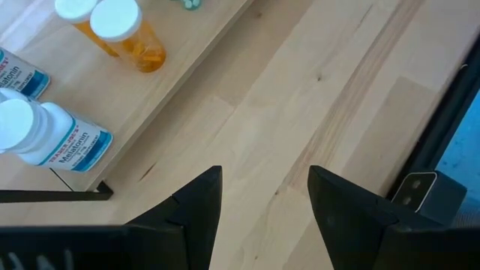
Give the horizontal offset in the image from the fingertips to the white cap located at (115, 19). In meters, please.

left 0.120

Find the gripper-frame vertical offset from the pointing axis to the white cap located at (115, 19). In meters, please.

up 0.080

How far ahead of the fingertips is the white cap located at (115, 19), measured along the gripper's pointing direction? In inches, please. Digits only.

5.3

